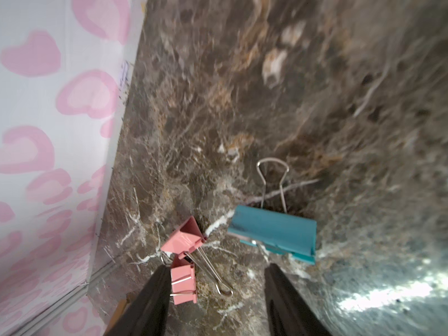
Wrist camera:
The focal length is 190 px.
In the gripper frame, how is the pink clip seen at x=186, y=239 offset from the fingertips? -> left 2.8 cm, down 4.5 cm, forward 6.5 cm
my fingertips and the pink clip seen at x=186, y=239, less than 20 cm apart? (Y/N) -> Y
